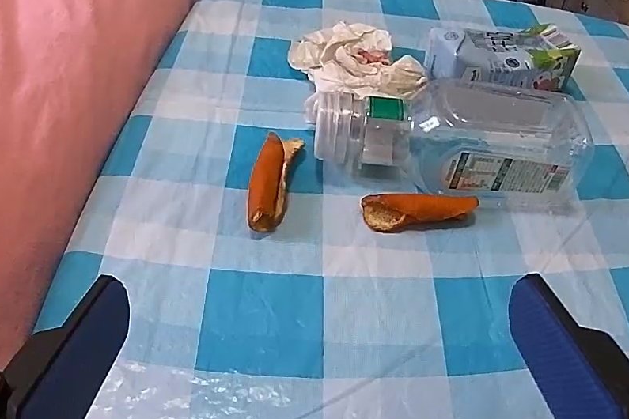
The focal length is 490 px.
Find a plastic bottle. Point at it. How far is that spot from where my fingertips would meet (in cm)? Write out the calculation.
Where the fingertips would meet: pixel (316, 273), depth ≈ 13.1 cm
Plastic bottle: pixel (506, 147), depth ≈ 25.0 cm
Forward = object depth - fingertip depth = 25.0 - 13.1 = 11.9 cm
Right of the fingertips ≈ 10.3 cm
Down from the fingertips ≈ -3.4 cm
Straight-line distance = sqrt(forward^2 + right^2 + down^2) = sqrt(11.9^2 + 10.3^2 + (-3.4)^2) = 16.1 cm
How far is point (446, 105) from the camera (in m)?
0.26
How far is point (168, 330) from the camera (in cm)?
20.6
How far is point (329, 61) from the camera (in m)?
0.34
